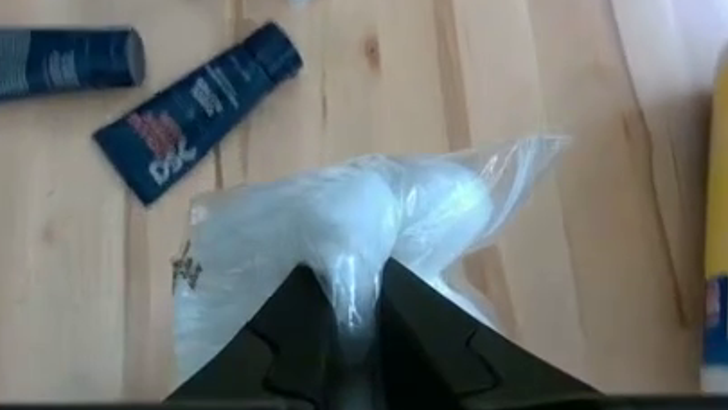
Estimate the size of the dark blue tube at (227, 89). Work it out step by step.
Physical span ≈ 10.2 cm
Edge pixels: (118, 172), (289, 43)
Span in pixels = sqrt((289 - 118)^2 + (172 - 43)^2) = 214 px
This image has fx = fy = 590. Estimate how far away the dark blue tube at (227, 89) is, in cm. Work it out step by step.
Depth = focal length * physical span / span in pixels = 590 * 10.2 / 214 = 28.1 cm
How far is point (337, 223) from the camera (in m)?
0.102
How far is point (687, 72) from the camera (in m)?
0.327
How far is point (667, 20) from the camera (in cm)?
33.4
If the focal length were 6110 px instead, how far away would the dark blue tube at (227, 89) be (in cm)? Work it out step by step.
Depth = focal length * physical span / span in pixels = 6110 * 10.2 / 214 = 291.2 cm
